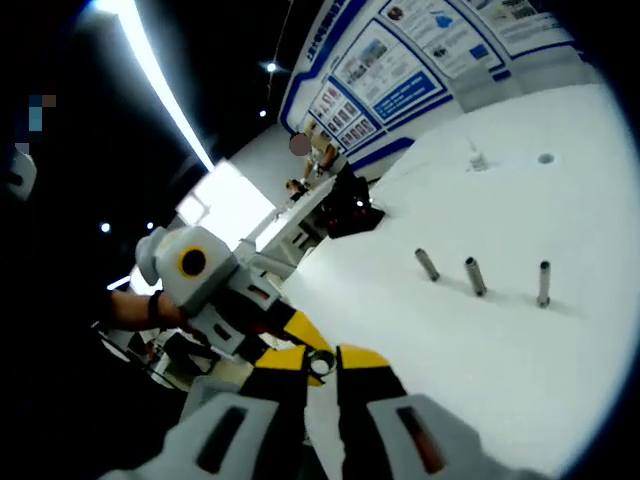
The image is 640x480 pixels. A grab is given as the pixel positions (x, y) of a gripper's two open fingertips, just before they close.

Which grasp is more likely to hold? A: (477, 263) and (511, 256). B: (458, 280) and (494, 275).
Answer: B

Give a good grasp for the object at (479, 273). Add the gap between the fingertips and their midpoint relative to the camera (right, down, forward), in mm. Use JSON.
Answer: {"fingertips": [[469, 290], [481, 266]], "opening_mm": 34, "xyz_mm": [171, 35, 190]}

